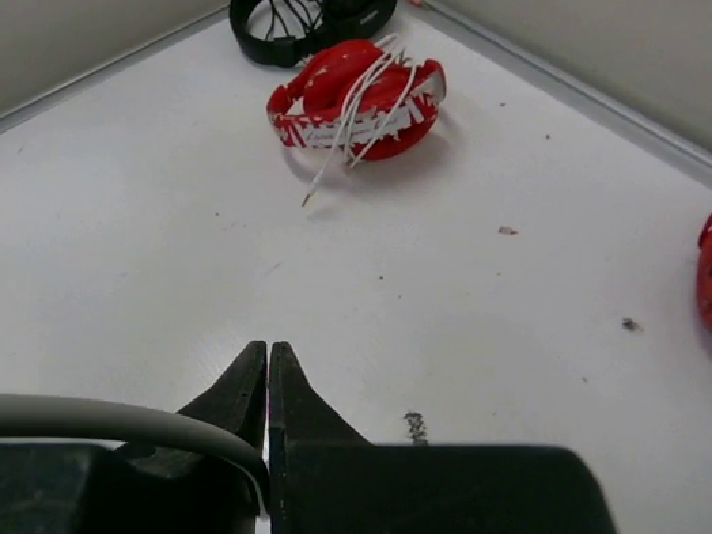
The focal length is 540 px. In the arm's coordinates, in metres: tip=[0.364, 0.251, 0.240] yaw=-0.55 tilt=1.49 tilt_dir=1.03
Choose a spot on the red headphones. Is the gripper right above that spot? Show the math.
Red headphones: pixel (329, 75)
Going straight down, the gripper lands at: (334, 523)
Error right in the picture ≈ 0.016 m
Error up in the picture ≈ 0.344 m
Picture right, in the arm's axes = (cos(yaw), sin(yaw)) = (cos(-0.55), sin(-0.55)) = (0.853, -0.523)
Picture up, in the arm's axes = (-sin(yaw), cos(yaw)) = (0.523, 0.853)
Move = error right * picture right + error up * picture up = 0.016 * (0.853, -0.523) + 0.344 * (0.523, 0.853) = (0.194, 0.285) m
Goal = tip + move = (0.364, 0.251) + (0.194, 0.285) = (0.558, 0.536) m
Distance to move = sqrt(0.194^2 + 0.285^2) = 0.345 m
Lined up (within 0.02 m)? 0.345 >= 0.02, so no
